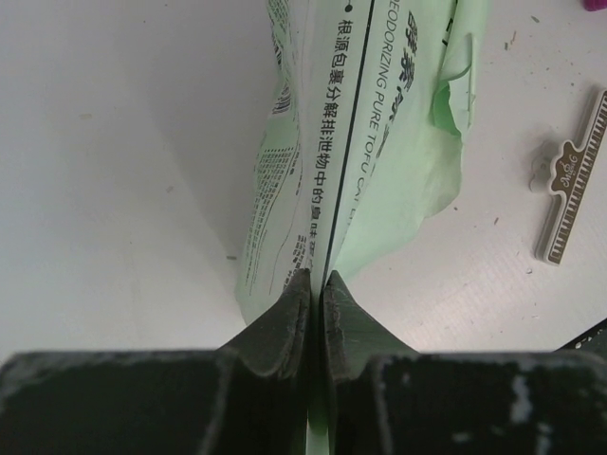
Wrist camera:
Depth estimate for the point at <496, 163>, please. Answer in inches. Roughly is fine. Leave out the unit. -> 13
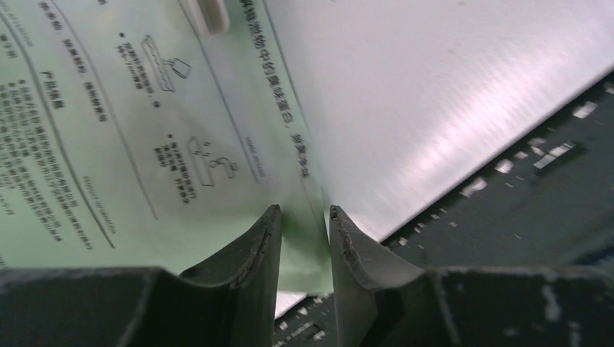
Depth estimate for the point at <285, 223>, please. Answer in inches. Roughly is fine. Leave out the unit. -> 6
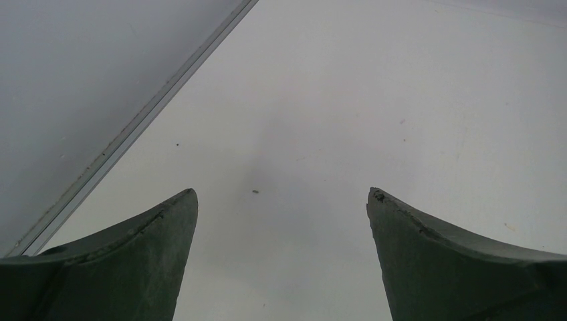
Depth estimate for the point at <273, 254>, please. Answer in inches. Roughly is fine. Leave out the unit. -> 9
